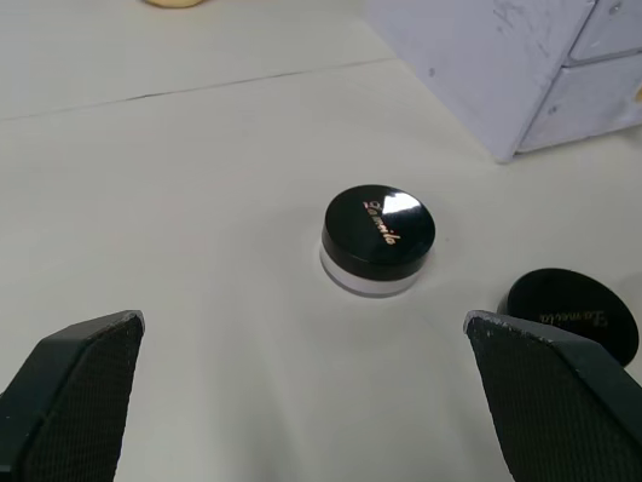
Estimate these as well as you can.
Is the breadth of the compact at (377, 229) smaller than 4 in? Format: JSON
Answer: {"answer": true}
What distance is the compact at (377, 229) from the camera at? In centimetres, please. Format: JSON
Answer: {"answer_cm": 22.1}
